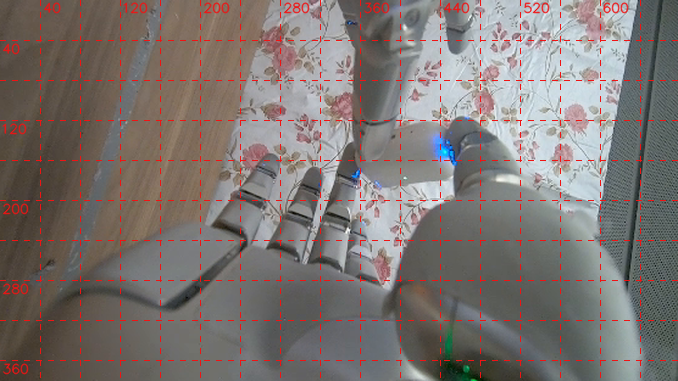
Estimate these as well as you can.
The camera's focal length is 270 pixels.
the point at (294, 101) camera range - 58.2 cm
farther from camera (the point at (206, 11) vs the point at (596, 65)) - the point at (596, 65)
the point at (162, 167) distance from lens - 37.5 cm
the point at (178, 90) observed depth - 37.2 cm
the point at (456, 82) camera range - 61.2 cm
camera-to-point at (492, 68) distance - 61.6 cm
